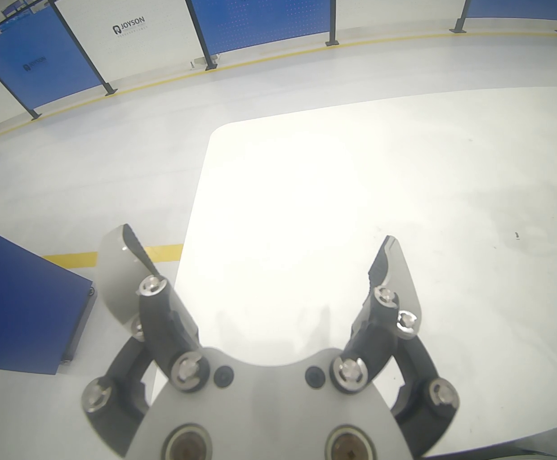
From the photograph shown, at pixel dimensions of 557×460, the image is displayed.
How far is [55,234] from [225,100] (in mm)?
1793

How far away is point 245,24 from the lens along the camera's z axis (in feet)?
7.425

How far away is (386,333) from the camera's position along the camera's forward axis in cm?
7.3

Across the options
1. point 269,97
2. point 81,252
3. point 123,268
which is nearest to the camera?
point 123,268

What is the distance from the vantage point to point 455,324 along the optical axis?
0.765ft

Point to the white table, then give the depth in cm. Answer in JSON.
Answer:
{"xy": [308, 169], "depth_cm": 40.2}

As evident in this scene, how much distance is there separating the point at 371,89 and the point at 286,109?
724 mm

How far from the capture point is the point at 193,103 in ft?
7.012

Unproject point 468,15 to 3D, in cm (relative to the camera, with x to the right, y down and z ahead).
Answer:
(213.2, -239.9, 210.0)

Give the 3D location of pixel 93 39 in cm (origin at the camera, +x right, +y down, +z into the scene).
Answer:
(-217.2, -223.6, 221.2)

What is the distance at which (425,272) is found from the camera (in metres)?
0.269

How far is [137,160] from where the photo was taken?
1711 millimetres

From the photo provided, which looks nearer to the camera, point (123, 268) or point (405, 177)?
point (123, 268)

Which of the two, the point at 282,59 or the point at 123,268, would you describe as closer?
the point at 123,268

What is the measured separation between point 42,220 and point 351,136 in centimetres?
221.6

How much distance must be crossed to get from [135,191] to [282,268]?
1.615 metres

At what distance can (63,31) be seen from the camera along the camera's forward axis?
82.10 inches

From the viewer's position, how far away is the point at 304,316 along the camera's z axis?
0.261m
